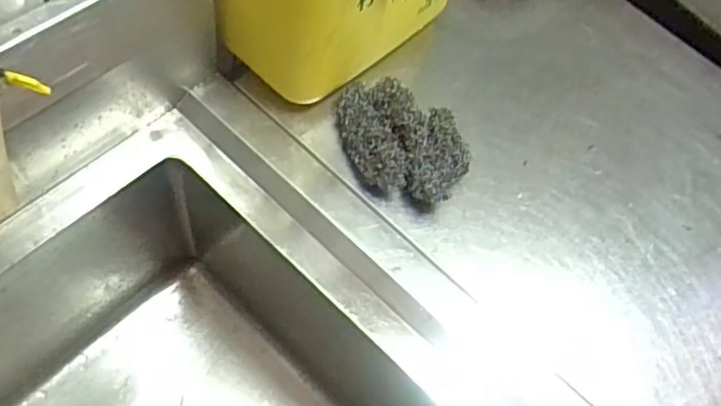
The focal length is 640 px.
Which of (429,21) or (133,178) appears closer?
(133,178)

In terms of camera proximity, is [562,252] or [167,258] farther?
[167,258]

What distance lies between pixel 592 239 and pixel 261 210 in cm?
34.7

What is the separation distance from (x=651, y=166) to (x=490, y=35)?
0.24m

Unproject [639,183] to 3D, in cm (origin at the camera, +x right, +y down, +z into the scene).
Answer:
(31.2, -2.2, 71.2)

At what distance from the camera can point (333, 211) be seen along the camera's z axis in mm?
644

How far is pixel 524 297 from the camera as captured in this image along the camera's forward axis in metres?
0.62

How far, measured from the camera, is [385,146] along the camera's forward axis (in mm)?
645

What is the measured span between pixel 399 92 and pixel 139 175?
0.28 meters

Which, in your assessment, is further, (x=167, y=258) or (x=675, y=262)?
(x=167, y=258)

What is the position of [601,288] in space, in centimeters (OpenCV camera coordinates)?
(24.2, 8.6, 63.9)

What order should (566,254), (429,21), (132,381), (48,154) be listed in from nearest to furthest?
1. (48,154)
2. (566,254)
3. (429,21)
4. (132,381)

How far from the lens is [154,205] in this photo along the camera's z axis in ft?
2.29

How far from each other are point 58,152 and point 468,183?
0.40 m

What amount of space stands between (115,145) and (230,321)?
0.32 m

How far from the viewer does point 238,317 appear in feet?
2.83

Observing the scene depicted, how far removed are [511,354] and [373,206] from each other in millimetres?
195

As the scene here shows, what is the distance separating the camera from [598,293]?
0.64 metres

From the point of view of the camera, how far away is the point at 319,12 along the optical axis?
56.6 centimetres

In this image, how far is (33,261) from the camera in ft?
1.96

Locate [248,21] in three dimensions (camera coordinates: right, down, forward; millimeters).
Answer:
(-110, -179, 627)

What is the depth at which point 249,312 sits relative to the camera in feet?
2.84

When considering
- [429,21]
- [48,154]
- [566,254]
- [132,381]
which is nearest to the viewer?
[48,154]
